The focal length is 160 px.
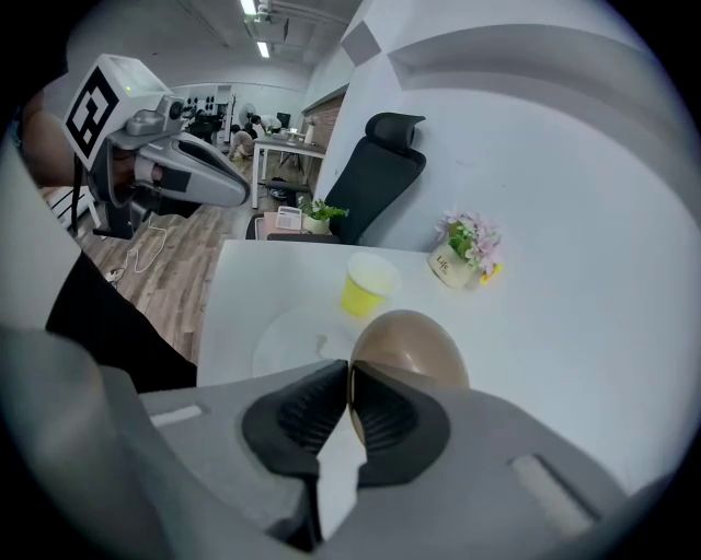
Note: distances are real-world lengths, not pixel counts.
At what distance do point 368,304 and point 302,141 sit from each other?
2438 mm

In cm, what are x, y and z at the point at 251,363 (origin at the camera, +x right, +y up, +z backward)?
(-11.3, -9.4, -15.6)

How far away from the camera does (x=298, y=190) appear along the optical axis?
0.867 meters

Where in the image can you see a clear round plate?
(298, 338)

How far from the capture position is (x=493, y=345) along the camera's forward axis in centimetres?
30.7

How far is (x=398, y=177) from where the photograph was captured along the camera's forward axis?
55.3 centimetres

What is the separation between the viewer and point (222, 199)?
0.114 m

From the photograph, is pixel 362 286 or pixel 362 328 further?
pixel 362 328

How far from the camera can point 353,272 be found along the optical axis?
0.201 metres

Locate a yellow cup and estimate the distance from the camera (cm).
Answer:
(368, 283), 20.0 cm

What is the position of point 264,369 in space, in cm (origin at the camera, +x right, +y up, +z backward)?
(-9.7, -9.9, -15.6)

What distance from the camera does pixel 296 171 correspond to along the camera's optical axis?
3.036 meters

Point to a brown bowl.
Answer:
(409,345)

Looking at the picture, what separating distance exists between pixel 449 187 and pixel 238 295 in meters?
0.642

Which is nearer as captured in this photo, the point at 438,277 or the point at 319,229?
the point at 438,277

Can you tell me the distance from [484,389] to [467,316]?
17.1cm

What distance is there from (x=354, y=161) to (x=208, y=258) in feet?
4.104

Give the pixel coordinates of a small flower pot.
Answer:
[464, 254]

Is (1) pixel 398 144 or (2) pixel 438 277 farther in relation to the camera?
(1) pixel 398 144

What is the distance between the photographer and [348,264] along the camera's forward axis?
20.5cm

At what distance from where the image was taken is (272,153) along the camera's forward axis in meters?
3.497
